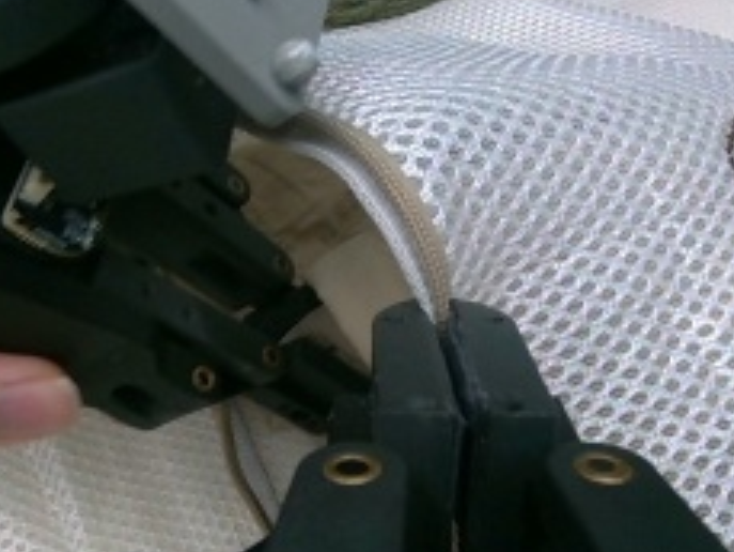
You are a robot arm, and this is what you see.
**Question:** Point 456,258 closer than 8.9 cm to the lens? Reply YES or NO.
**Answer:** NO

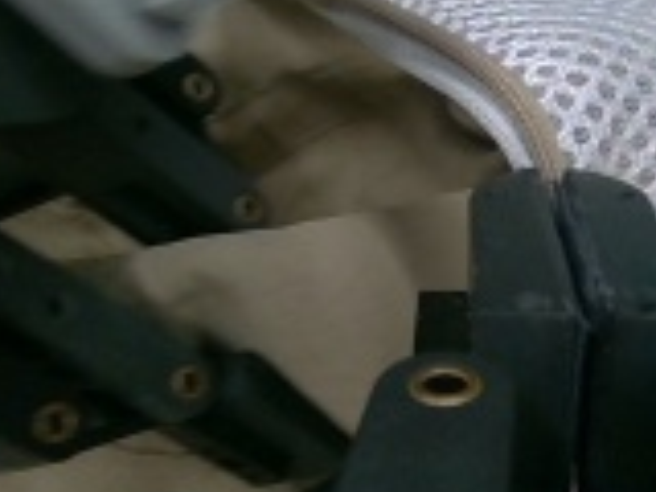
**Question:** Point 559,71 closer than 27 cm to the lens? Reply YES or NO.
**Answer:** YES

